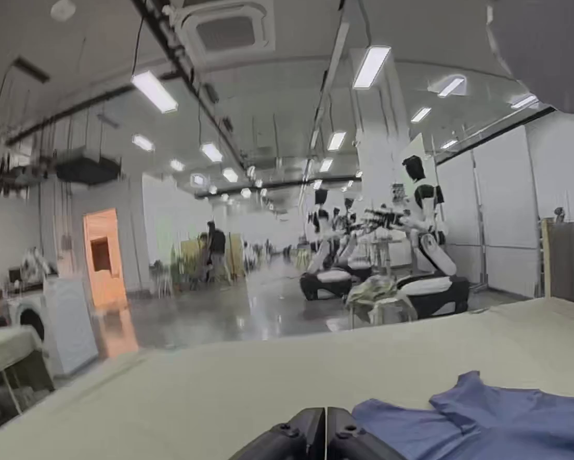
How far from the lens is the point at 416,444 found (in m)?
0.371

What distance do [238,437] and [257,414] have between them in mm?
88

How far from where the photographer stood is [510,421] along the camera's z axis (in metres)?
0.357

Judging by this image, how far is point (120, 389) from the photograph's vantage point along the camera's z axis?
2.120ft

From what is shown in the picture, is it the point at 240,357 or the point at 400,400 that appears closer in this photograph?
the point at 400,400

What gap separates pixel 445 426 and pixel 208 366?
0.666m

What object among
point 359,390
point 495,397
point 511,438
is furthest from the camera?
point 359,390

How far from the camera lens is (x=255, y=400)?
58.8 cm

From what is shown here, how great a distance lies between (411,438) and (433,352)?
1.392 feet

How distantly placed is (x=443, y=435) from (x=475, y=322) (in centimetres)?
74.1

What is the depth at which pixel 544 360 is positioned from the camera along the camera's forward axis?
0.539 m

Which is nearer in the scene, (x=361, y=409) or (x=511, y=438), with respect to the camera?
(x=511, y=438)

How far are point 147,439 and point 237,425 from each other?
186 millimetres

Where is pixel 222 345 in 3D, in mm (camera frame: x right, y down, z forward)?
(-241, 404, 994)

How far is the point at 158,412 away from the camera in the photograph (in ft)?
1.771

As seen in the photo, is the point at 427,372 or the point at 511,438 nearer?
the point at 511,438

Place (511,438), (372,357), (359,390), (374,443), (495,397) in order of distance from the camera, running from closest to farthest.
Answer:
1. (374,443)
2. (511,438)
3. (495,397)
4. (359,390)
5. (372,357)

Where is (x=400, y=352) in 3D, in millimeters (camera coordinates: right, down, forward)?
(341, 363, 792)

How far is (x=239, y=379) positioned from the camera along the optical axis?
0.701 metres

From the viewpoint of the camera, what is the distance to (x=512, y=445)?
0.965 feet

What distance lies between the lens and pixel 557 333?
68.5 centimetres

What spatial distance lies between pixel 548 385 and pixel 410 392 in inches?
13.84

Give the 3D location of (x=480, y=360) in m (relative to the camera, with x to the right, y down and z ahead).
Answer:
(0.530, 0.344, 0.634)
